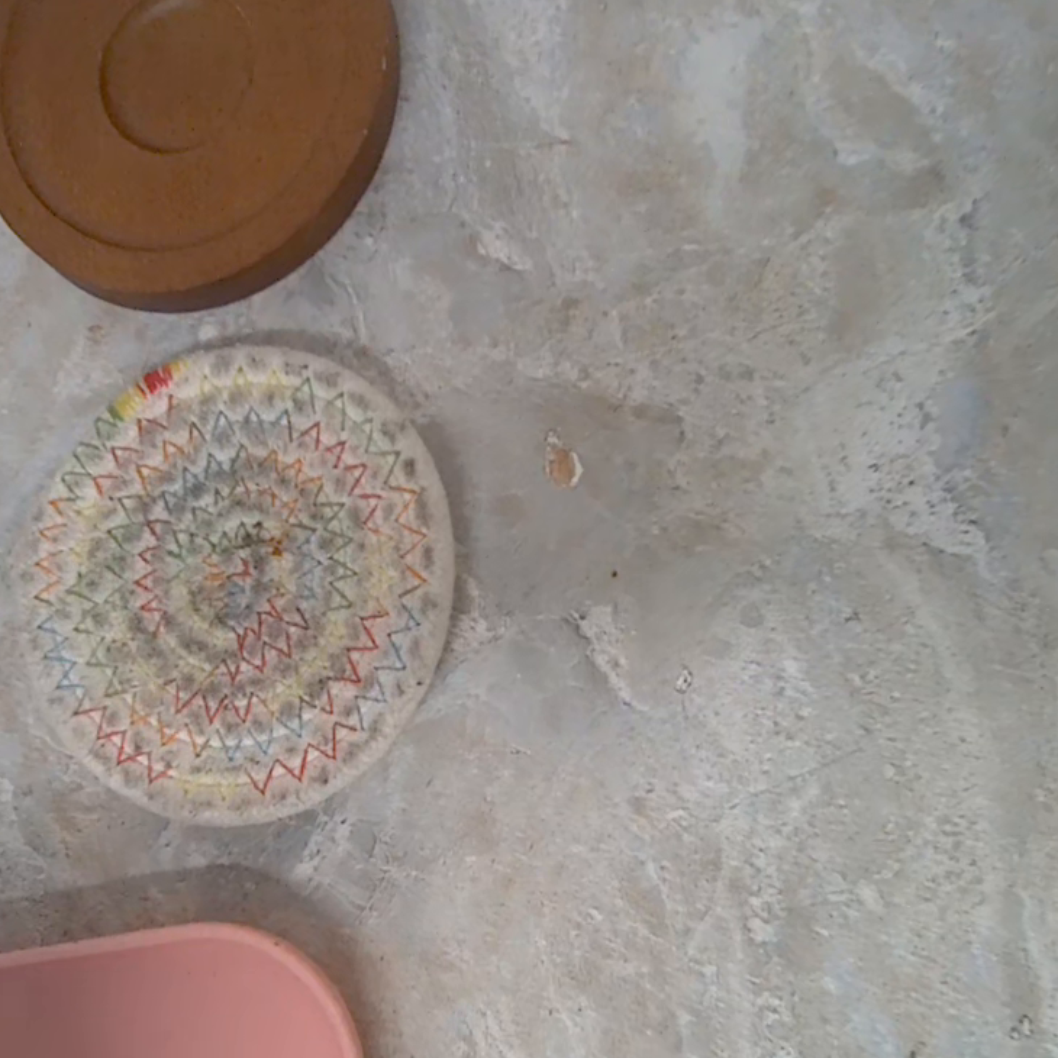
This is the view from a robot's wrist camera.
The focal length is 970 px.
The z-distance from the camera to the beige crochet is 9.1 inches.
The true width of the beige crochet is 4.1 inches.
